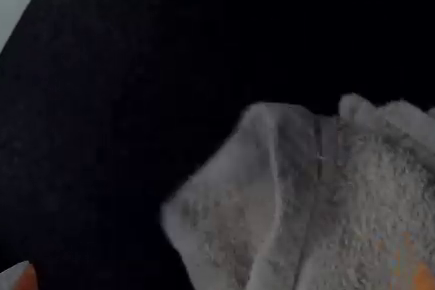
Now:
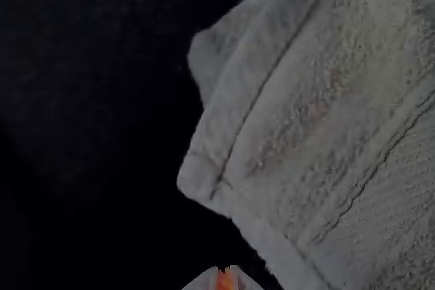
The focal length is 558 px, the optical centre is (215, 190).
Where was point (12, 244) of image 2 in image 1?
out of view
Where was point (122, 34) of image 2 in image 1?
[100, 170]
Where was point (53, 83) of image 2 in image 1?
[45, 224]
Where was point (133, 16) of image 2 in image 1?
[107, 148]
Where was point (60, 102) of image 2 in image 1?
[56, 245]
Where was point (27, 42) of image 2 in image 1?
[10, 176]
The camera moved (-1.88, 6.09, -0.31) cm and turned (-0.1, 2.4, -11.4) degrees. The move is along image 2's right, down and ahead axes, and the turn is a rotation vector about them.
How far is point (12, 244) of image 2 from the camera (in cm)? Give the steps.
Match in image 1: out of view, so can't triangulate
Estimated depth ≈ 29.2 cm
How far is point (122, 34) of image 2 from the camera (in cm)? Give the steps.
Match in image 1: (100, 170)
Lens distortion: too large to triangulate
Estimated depth ≈ 28.9 cm
